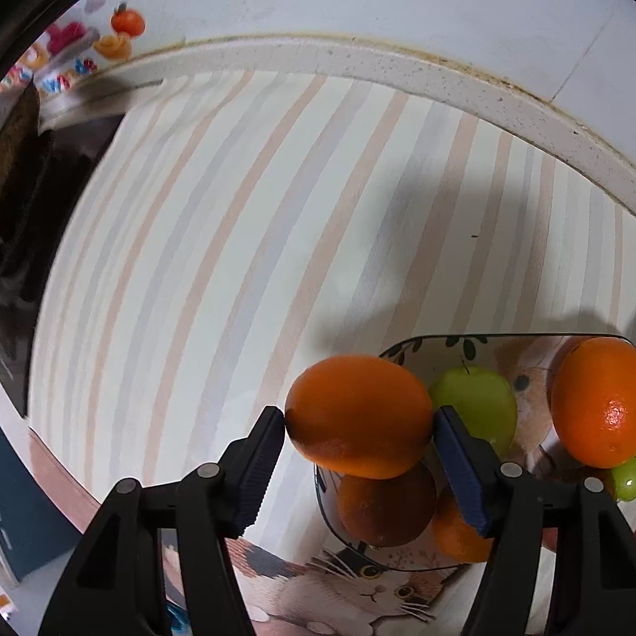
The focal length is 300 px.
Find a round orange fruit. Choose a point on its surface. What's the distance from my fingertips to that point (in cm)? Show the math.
Where the fingertips would meet: pixel (356, 410), depth ≈ 13.1 cm
Round orange fruit: pixel (358, 414), depth ≈ 10.0 cm
Ahead = object depth - fingertip depth = 10.0 - 13.1 = -3.1 cm
Right of the fingertips ≈ 0.1 cm
Down from the fingertips ≈ -0.7 cm
Straight-line distance = sqrt(ahead^2 + right^2 + down^2) = sqrt((-3.1)^2 + 0.1^2 + (-0.7)^2) = 3.2 cm
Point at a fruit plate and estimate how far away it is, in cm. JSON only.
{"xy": [527, 358], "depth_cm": 16.8}
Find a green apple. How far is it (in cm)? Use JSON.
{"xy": [481, 396], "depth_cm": 13.1}
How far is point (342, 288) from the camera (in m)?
0.190
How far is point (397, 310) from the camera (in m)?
0.189
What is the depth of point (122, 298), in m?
0.191
